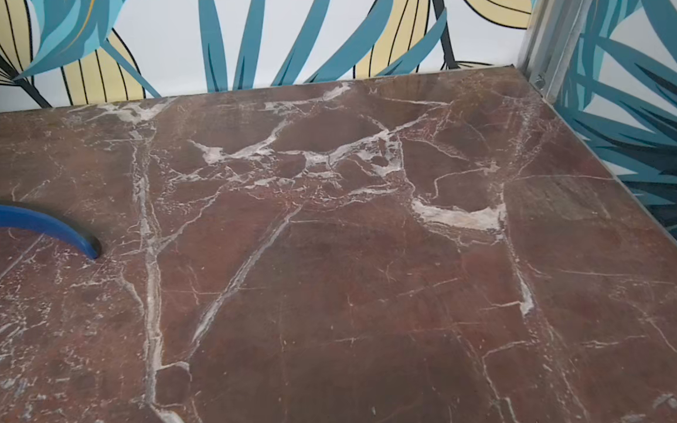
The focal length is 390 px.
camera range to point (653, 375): 20 cm
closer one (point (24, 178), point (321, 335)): Point (321, 335)
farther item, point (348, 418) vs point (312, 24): Point (312, 24)
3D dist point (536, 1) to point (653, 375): 37 cm
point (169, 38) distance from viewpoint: 40 cm
